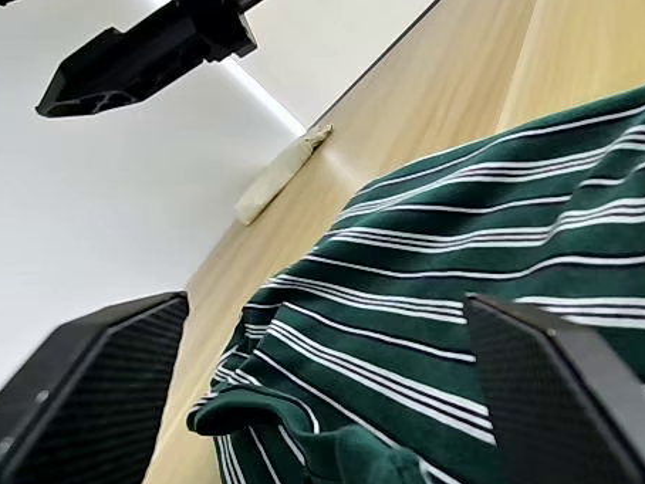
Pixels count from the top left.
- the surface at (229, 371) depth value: 0.300 m
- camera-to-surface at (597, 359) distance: 0.064 m
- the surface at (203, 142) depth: 0.842 m
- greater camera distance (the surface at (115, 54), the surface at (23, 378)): The surface at (115, 54)
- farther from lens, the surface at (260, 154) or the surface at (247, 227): The surface at (260, 154)
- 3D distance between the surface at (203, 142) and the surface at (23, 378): 0.832 m
